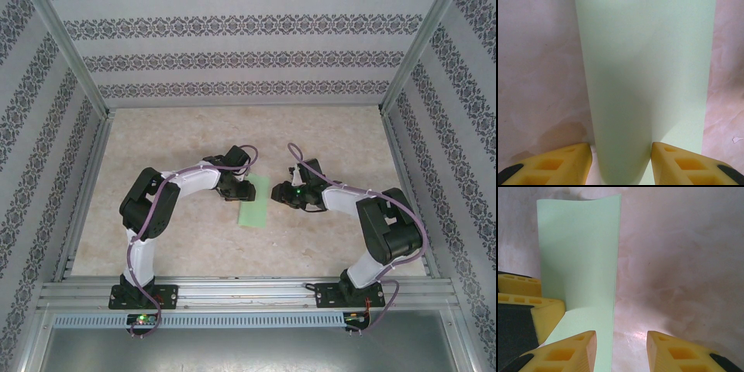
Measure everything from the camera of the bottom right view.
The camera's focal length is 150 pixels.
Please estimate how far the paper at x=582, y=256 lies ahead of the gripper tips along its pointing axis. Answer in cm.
7.1 centimeters

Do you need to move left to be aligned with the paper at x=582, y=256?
yes

